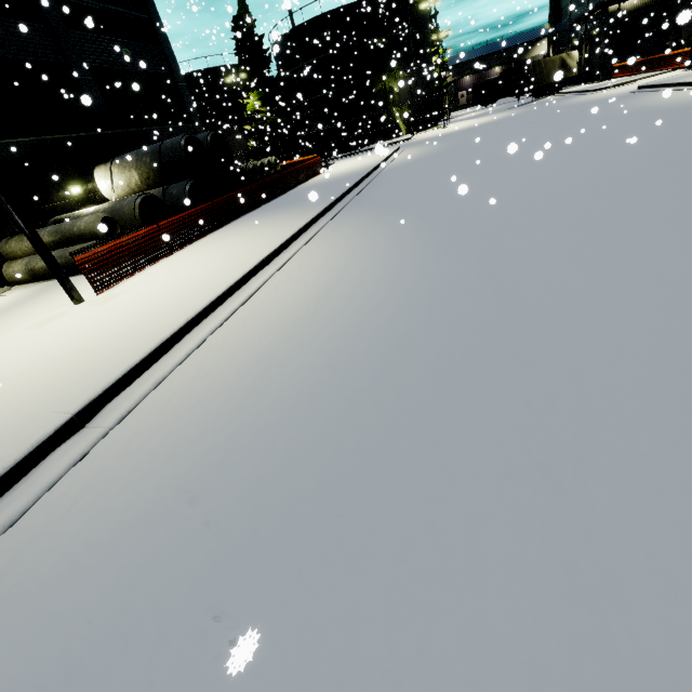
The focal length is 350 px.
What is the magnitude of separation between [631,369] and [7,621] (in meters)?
4.98

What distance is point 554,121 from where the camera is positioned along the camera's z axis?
18.9 metres

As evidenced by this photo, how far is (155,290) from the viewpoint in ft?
25.4

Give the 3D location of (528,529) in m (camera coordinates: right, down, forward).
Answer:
(1.08, 1.08, 2.04)

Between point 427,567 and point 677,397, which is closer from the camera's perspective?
point 427,567

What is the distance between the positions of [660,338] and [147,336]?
6357 millimetres

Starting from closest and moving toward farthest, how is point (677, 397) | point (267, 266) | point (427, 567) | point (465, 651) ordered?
1. point (465, 651)
2. point (427, 567)
3. point (677, 397)
4. point (267, 266)

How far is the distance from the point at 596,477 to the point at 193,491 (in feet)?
9.81

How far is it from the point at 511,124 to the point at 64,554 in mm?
29196

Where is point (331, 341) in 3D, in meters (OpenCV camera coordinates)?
(-0.19, -0.06, 4.46)

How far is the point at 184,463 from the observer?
321 cm

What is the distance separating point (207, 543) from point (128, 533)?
2.45 ft

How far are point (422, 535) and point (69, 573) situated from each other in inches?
101

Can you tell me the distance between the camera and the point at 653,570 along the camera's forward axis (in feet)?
5.74

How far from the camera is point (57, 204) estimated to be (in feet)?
54.2

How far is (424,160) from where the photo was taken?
18078mm

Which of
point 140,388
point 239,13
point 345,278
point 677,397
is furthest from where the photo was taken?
point 239,13

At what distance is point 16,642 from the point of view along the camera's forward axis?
7.22 ft

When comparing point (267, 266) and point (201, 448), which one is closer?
point (201, 448)

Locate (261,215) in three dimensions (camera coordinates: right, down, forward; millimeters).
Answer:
(-3323, -5101, 13547)

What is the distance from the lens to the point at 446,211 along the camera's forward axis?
28.0ft

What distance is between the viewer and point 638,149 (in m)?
9.14
